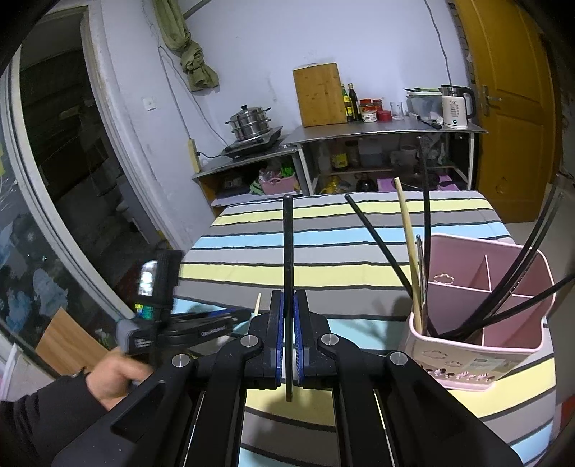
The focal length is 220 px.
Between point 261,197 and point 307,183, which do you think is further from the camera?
point 261,197

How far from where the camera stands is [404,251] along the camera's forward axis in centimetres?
34.8

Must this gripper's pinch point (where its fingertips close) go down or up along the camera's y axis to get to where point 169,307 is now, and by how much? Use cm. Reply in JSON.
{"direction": "down", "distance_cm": 3.1}

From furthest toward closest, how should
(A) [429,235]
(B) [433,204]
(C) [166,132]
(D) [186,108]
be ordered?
1. (D) [186,108]
2. (C) [166,132]
3. (B) [433,204]
4. (A) [429,235]

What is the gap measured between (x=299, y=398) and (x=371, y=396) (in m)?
0.220

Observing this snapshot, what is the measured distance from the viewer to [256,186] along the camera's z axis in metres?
1.392

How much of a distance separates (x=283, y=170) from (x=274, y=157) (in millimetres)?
100

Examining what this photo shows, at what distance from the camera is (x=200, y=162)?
1402 millimetres

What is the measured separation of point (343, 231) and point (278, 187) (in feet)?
3.021

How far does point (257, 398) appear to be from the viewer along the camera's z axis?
228 millimetres

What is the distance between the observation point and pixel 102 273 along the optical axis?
2.161m

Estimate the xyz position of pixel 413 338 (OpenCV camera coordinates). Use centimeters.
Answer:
(10.6, 8.1, 14.8)

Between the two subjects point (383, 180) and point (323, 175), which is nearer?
point (383, 180)

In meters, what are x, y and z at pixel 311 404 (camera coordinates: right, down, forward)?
(0.030, 0.191, 0.207)

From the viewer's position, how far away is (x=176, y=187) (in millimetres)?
1252

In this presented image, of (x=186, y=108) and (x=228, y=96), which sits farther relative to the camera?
(x=228, y=96)

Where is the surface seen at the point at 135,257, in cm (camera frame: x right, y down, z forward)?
(-178.6, 19.1, 219.9)

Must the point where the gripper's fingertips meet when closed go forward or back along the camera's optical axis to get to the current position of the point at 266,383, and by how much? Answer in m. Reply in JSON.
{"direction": "back", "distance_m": 0.064}

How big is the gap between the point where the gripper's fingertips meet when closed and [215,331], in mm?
128

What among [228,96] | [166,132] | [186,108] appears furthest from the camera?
[228,96]

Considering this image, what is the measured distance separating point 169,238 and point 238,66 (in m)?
1.351

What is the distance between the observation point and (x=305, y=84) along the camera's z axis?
1219 mm

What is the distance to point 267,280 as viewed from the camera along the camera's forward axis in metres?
0.396

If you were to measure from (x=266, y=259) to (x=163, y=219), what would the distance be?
109.9cm

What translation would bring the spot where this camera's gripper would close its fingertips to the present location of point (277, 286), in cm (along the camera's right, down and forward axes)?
(-1.4, 4.2, 24.5)

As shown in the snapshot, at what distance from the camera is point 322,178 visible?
150.0cm

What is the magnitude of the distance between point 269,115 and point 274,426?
1.707 m
